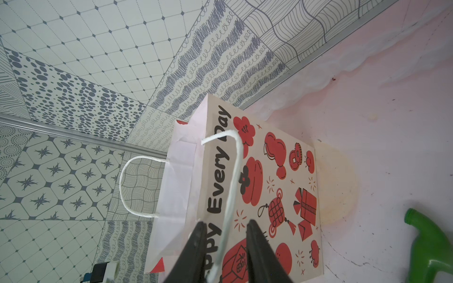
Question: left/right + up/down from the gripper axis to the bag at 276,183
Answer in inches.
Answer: The gripper should go 2.9 inches right and 2.7 inches down.

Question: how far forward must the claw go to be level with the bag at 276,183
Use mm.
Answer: About 116 millimetres along the axis.

